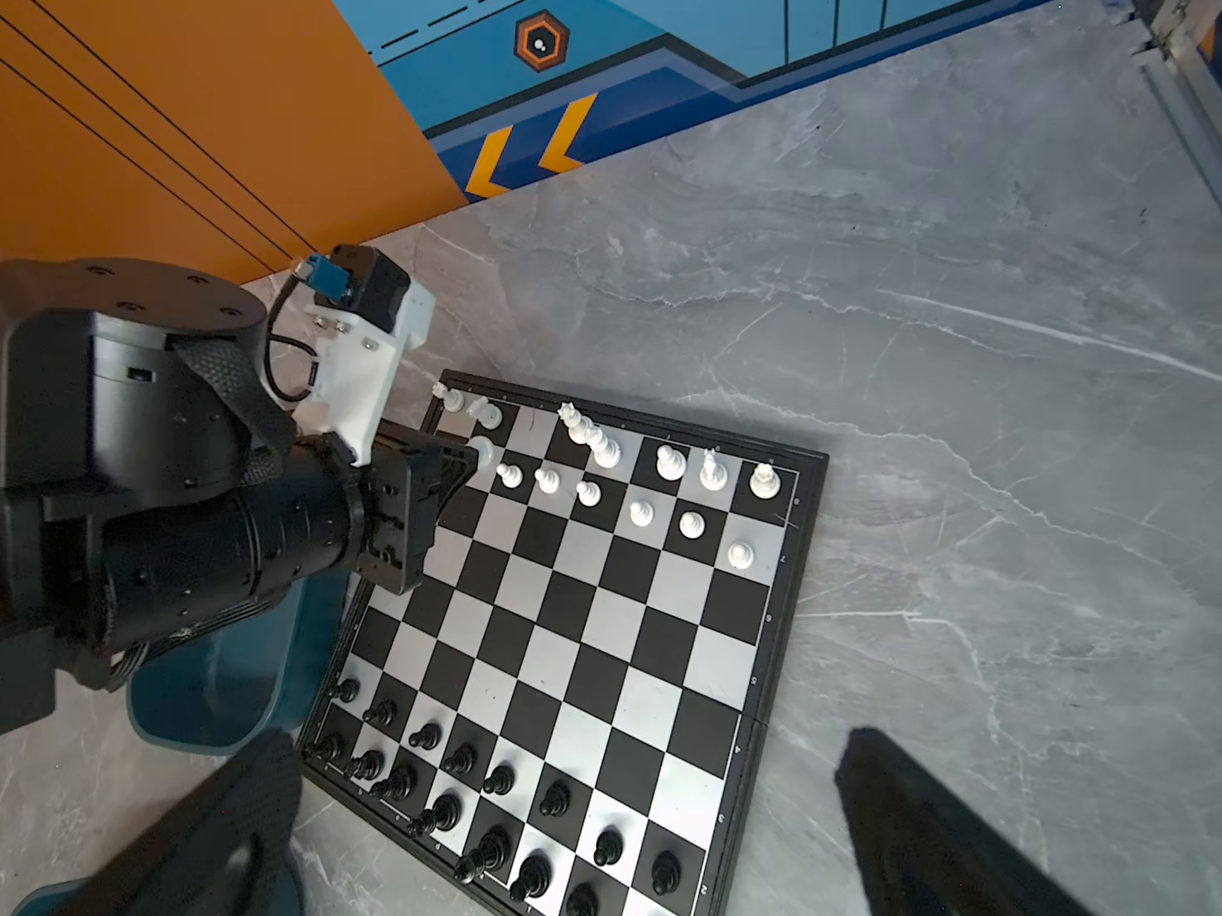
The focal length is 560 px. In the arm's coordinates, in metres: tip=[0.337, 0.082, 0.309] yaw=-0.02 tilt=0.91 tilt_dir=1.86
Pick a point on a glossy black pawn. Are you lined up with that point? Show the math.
Glossy black pawn: at (664, 870)
Spot straight below the gripper: (728, 697)
Error right in the picture ≈ -0.043 m
Error up in the picture ≈ -0.083 m
Picture right, in the arm's axes = (cos(yaw), sin(yaw)) = (cos(-0.02), sin(-0.02)) = (1.000, -0.020)
Picture up, in the arm's axes = (-sin(yaw), cos(yaw)) = (0.020, 1.000)
Move = error right × picture right + error up × picture up = -0.043 × (1.000, -0.020) + (-0.083) × (0.020, 1.000) = (-0.045, -0.082) m
Goal = tip + move = (0.337, 0.082) + (-0.045, -0.082) = (0.292, 0.000) m
Length of the move = √((-0.045)² + (-0.082)²) = 0.094 m
Lined up (within 0.02 m)? 0.094 ≥ 0.02, so no
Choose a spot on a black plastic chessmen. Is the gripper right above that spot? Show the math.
Black plastic chessmen: at (499, 783)
Spot straight below the gripper: (728, 697)
Error right in the picture ≈ -0.145 m
Error up in the picture ≈ -0.047 m
Picture right, in the arm's axes = (cos(yaw), sin(yaw)) = (cos(-0.02), sin(-0.02)) = (1.000, -0.020)
Picture up, in the arm's axes = (-sin(yaw), cos(yaw)) = (0.020, 1.000)
Move = error right × picture right + error up × picture up = -0.145 × (1.000, -0.020) + (-0.047) × (0.020, 1.000) = (-0.146, -0.044) m
Goal = tip + move = (0.337, 0.082) + (-0.146, -0.044) = (0.191, 0.038) m
Length of the move = √((-0.146)² + (-0.044)²) = 0.152 m
Lined up (within 0.02 m)? 0.152 ≥ 0.02, so no
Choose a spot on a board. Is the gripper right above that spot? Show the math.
Board: at (582, 645)
Spot straight below the gripper: (728, 697)
Error right in the picture ≈ -0.093 m
Error up in the picture ≈ 0.029 m
Picture right, in the arm's axes = (cos(yaw), sin(yaw)) = (cos(-0.02), sin(-0.02)) = (1.000, -0.020)
Picture up, in the arm's axes = (-sin(yaw), cos(yaw)) = (0.020, 1.000)
Move = error right × picture right + error up × picture up = -0.093 × (1.000, -0.020) + 0.029 × (0.020, 1.000) = (-0.092, 0.031) m
Goal = tip + move = (0.337, 0.082) + (-0.092, 0.031) = (0.245, 0.113) m
Length of the move = √((-0.092)² + 0.031²) = 0.097 m
Lined up (within 0.02 m)? 0.097 ≥ 0.02, so no
